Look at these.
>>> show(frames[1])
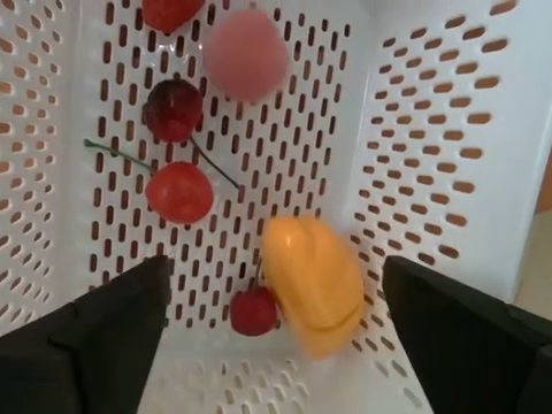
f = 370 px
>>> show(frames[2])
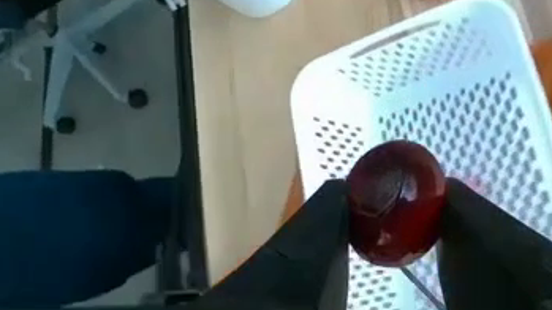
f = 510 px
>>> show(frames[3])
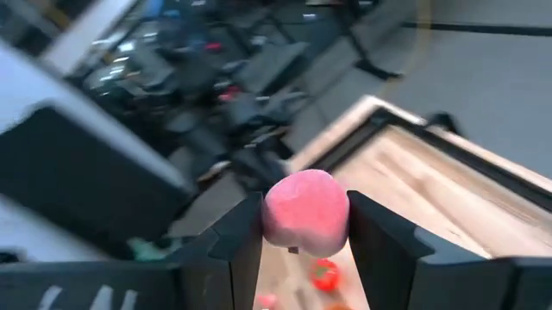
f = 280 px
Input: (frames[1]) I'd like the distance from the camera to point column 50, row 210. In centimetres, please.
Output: I'd estimate 13.5 cm.
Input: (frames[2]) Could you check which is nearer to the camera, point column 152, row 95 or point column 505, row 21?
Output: Point column 505, row 21 is in front.
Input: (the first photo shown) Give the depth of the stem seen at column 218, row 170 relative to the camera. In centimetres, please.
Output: I'd say 16.3 cm.
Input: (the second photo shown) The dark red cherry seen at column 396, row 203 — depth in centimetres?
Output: It's about 8.9 cm away.
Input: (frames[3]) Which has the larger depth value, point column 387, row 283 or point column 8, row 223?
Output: Probably point column 8, row 223.
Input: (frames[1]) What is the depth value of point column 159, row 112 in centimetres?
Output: 14.1 cm.
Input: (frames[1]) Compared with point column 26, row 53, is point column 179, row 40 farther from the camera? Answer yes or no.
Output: yes
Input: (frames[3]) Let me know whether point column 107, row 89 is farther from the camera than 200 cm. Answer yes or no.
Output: yes
